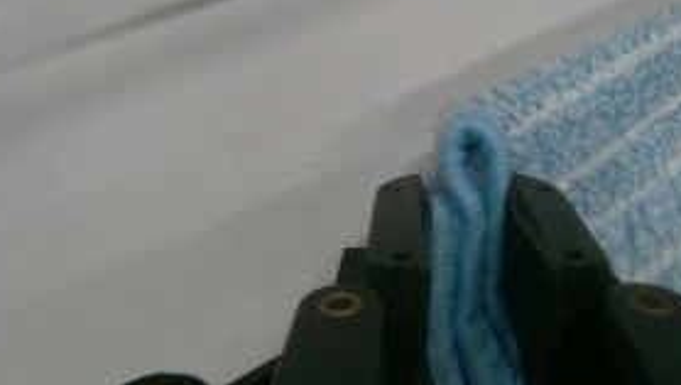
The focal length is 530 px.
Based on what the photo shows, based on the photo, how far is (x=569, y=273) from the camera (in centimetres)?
6.7

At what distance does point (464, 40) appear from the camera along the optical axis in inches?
5.41

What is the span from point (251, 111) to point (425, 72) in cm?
4.4

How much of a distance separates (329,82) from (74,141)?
0.06 m

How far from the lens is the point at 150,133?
0.12 m

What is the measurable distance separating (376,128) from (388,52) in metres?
0.02

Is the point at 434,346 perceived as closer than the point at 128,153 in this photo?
Yes

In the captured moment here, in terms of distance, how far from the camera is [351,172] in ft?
0.39

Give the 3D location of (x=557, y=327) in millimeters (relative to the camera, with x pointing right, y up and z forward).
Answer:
(29, -18, 68)

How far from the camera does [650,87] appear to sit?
0.10m

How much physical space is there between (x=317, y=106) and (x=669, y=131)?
0.252 ft

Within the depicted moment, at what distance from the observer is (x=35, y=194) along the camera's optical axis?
4.38 inches

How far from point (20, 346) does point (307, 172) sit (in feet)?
0.20

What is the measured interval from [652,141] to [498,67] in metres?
0.05

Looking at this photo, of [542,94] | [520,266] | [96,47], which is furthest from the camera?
[96,47]

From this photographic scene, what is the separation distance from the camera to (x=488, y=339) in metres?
0.09

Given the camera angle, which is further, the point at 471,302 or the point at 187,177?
the point at 187,177

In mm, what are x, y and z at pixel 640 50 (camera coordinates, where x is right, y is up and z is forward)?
(63, 30, 105)

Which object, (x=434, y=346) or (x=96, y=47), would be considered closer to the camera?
(x=434, y=346)

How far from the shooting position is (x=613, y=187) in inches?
3.81

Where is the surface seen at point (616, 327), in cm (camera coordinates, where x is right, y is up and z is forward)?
(3.3, -1.6, 6.0)

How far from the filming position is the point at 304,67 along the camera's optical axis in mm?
129

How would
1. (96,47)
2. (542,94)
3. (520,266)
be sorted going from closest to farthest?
(520,266) < (542,94) < (96,47)
